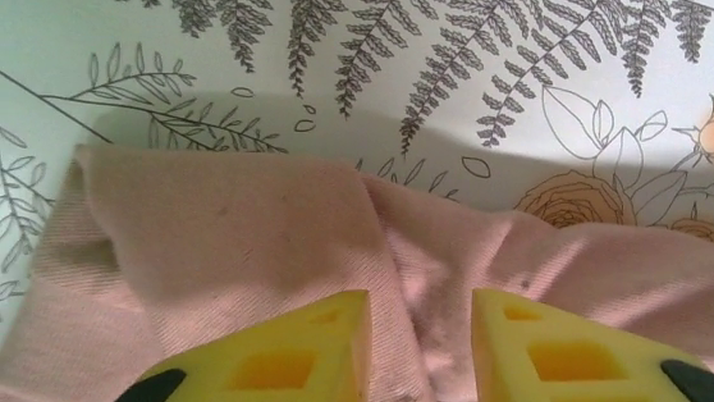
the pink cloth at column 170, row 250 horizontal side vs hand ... left
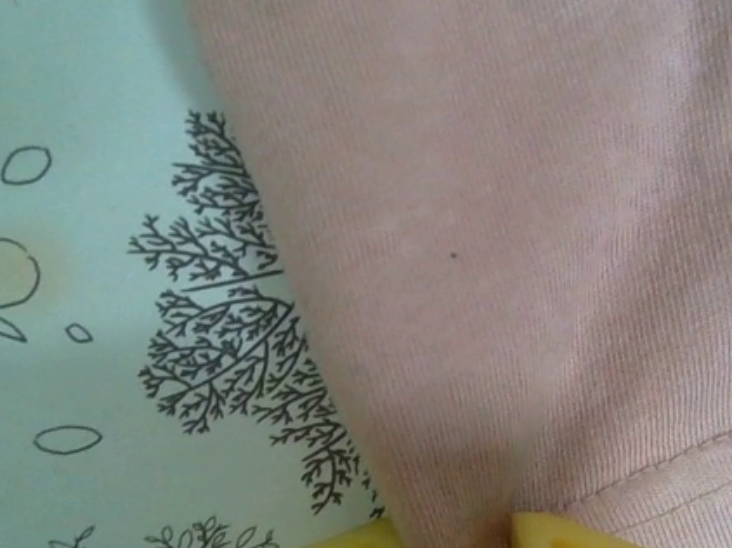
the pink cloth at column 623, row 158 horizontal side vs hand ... right
